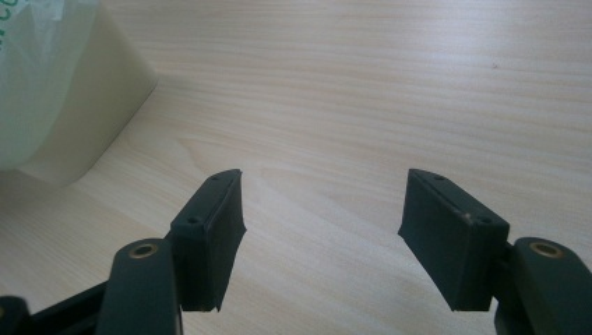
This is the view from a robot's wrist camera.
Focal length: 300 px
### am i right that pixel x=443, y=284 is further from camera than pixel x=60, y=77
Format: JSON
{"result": false}

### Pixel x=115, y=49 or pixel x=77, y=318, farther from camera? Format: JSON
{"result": "pixel x=115, y=49"}

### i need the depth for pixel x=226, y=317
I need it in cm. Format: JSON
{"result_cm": 16.2}

